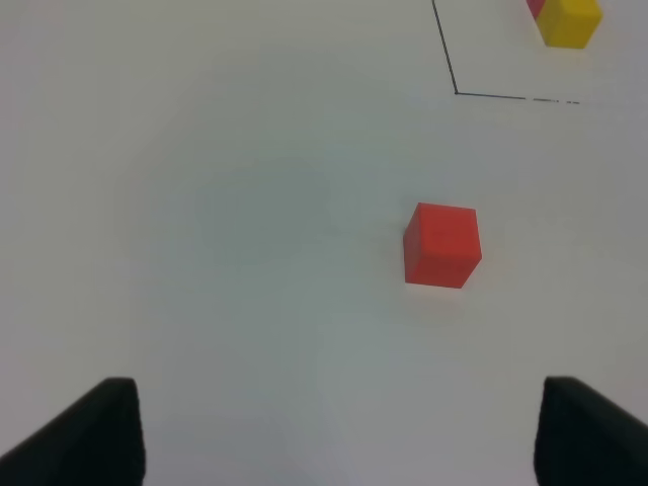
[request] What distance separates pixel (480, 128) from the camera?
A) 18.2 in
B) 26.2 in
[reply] A) 18.2 in
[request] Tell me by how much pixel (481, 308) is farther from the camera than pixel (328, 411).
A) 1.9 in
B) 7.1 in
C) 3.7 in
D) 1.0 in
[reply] A) 1.9 in
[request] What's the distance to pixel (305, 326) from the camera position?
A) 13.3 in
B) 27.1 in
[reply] A) 13.3 in
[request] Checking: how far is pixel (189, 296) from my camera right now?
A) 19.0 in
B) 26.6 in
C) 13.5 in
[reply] C) 13.5 in
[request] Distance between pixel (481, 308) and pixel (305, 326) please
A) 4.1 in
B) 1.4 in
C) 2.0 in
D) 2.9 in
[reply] A) 4.1 in
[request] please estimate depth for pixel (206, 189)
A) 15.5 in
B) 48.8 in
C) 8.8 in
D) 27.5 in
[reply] A) 15.5 in
